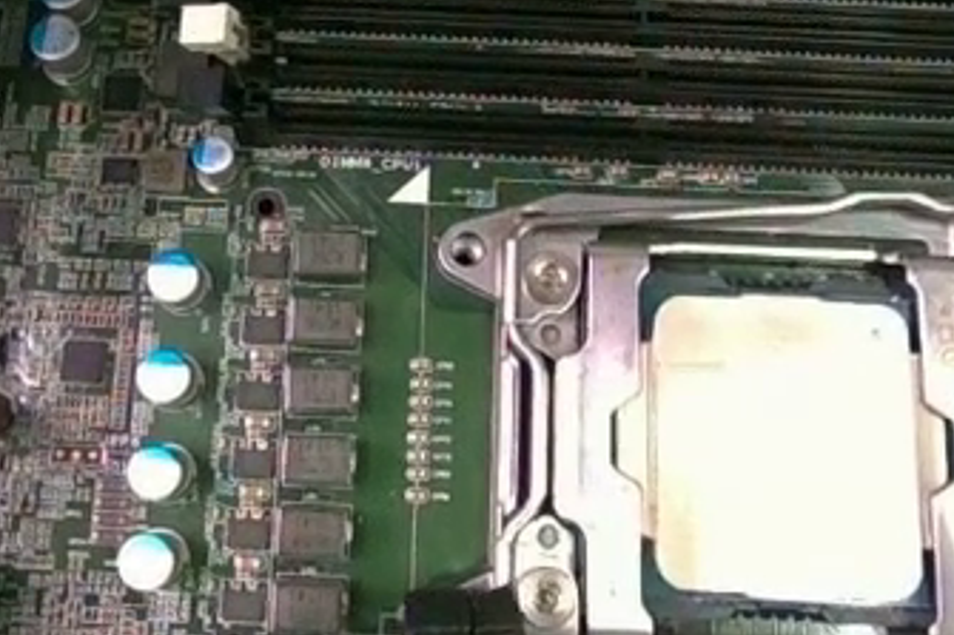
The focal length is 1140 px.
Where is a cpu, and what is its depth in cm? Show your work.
Pixel: (787, 442)
Opposite edges: (767, 294), (767, 602)
Size in the image = 602 - 294 = 308 px
Actual size: about 4.4 cm
Depth = focal length * actual size / size in the image = 1140 * 4.4 / 308 = 16.3 cm
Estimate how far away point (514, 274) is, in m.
0.173
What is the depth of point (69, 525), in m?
0.168
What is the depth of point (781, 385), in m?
0.166
